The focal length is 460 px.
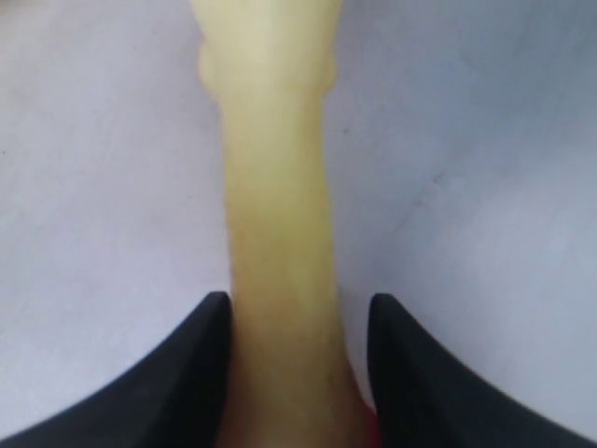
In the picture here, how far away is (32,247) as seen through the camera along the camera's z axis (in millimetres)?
132

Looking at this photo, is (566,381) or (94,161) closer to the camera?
(94,161)

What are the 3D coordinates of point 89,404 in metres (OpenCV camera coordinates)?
(-0.031, 0.030, 0.069)

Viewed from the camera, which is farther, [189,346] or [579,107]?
[579,107]

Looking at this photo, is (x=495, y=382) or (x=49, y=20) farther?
(x=495, y=382)

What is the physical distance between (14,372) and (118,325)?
32 mm

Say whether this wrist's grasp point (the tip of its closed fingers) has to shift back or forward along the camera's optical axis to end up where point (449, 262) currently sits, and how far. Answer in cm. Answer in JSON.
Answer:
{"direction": "forward", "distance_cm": 2.6}

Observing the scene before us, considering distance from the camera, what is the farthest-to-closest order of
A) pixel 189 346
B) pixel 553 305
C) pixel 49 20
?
pixel 553 305, pixel 49 20, pixel 189 346

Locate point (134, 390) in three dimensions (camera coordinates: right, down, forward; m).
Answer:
(-0.026, 0.030, 0.074)

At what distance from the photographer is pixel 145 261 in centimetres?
13.5

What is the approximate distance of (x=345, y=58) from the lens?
0.135 m

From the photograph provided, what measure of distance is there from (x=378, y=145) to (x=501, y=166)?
4.0cm

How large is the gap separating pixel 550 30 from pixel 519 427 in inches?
4.83

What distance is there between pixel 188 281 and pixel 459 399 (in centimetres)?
8.7

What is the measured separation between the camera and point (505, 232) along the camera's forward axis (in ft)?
0.481

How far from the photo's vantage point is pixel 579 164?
5.78 inches

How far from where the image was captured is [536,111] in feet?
0.470

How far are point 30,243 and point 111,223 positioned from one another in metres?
0.023

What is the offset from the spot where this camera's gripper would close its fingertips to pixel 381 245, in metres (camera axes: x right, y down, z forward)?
(0.024, -0.019, 0.023)

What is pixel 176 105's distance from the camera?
132 mm

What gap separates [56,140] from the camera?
0.424 feet

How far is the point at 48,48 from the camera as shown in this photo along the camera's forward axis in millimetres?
127

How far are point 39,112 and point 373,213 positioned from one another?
99 millimetres

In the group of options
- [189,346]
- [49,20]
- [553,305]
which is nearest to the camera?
[189,346]

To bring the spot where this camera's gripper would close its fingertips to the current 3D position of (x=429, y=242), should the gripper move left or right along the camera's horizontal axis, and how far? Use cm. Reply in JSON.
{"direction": "right", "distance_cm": 4.0}

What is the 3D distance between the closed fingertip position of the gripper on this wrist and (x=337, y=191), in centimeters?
4.2

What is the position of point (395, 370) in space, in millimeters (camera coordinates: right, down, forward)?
(20, 34, 93)
